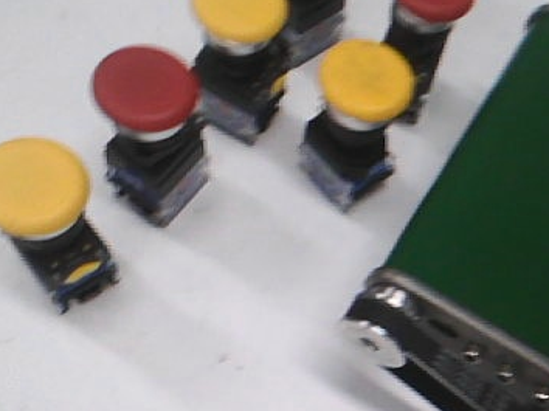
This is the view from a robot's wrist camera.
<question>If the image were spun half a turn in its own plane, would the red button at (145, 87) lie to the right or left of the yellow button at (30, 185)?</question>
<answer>left</answer>
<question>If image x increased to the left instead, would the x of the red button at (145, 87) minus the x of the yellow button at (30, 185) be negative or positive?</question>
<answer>negative</answer>
